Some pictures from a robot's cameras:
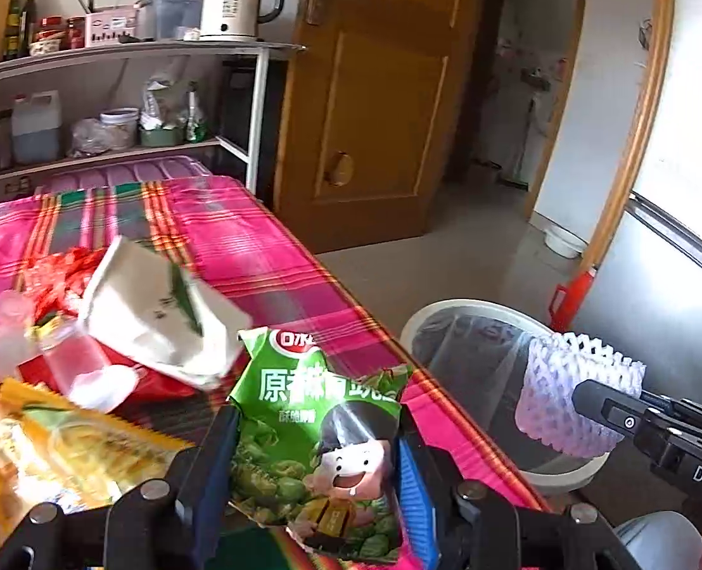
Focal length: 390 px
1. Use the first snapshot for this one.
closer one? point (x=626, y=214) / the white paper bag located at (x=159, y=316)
The white paper bag located at (x=159, y=316).
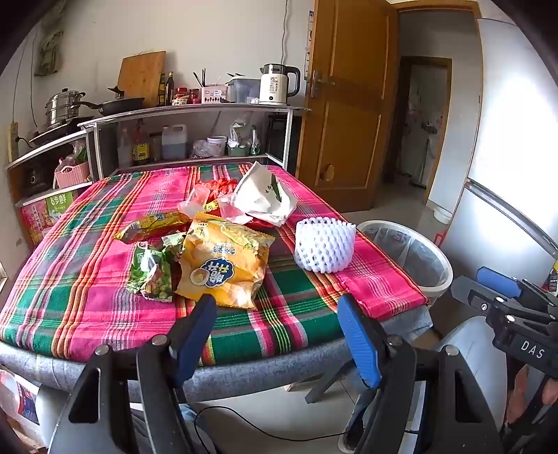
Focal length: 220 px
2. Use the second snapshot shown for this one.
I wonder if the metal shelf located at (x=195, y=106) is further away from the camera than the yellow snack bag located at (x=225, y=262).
Yes.
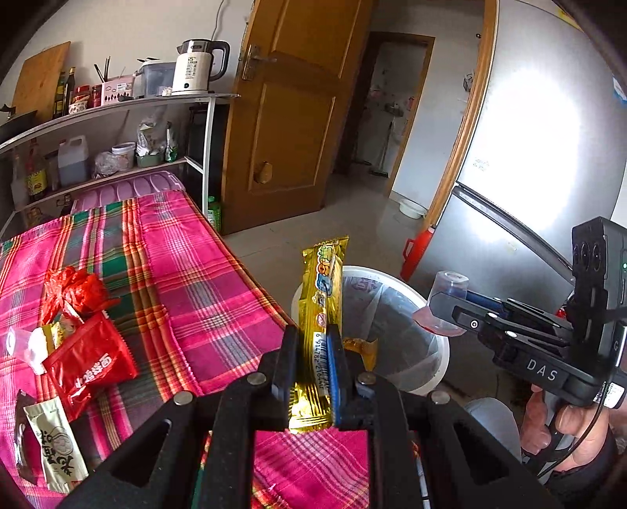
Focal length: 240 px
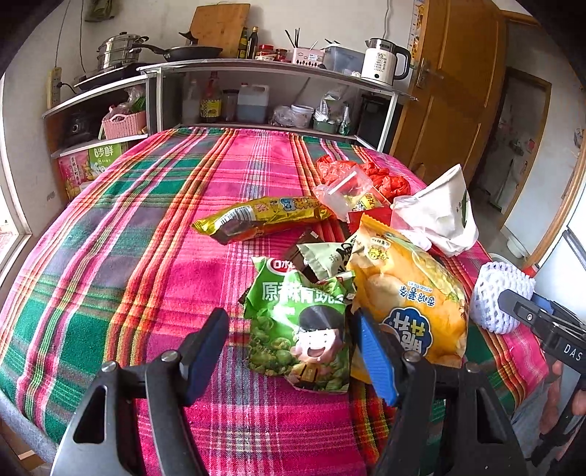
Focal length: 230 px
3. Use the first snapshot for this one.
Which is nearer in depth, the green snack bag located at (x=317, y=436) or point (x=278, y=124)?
The green snack bag located at (x=317, y=436).
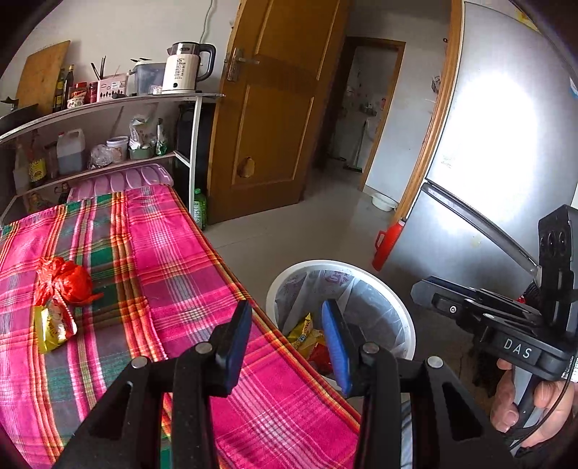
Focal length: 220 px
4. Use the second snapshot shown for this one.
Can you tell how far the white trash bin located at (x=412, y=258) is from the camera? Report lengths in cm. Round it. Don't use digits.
Forty-seven centimetres.
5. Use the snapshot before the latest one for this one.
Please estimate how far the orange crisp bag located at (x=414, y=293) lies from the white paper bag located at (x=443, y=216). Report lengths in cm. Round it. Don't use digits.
Nine centimetres.
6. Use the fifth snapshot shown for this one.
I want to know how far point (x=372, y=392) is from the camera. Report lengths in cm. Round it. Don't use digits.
Five centimetres.
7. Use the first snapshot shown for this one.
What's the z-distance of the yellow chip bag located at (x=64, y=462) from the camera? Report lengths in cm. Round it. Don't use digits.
Twelve centimetres.
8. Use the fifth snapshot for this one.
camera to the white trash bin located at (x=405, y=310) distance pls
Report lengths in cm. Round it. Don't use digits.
Thirty-three centimetres.
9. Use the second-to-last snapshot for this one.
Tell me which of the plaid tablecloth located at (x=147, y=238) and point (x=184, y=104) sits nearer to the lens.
The plaid tablecloth located at (x=147, y=238).
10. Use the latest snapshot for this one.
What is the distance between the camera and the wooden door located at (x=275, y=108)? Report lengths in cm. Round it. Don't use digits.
One hundred six centimetres.
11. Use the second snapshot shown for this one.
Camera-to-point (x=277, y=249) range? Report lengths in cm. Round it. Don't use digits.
Twenty-eight centimetres.
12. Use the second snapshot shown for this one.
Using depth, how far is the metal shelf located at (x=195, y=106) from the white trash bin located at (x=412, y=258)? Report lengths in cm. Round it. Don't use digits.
One hundred one centimetres.
